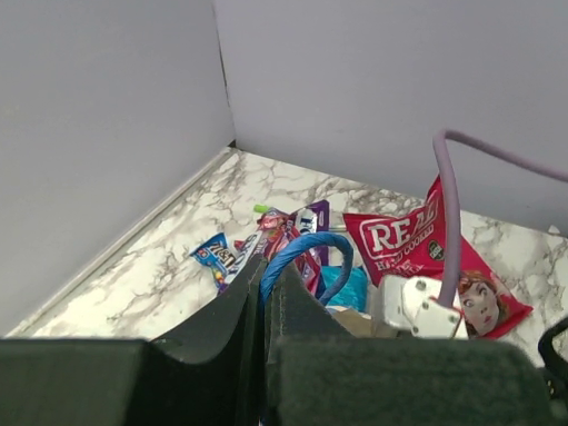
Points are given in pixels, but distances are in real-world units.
1. How far does the spot at (91,105) sit from the spot at (53,267)? Round it.
26 centimetres
2. Of the two, the spot at (378,152) and the spot at (91,176), which one is farther back?
The spot at (378,152)
3. Depth estimate for the spot at (53,267), please. Round it.
67 centimetres
4. Work out how far the spot at (517,35) is from the camera's viewpoint. Round it.
60 centimetres
5. Relative to the camera, is the spot at (472,197) nearer than the spot at (11,39)? True or false?
False
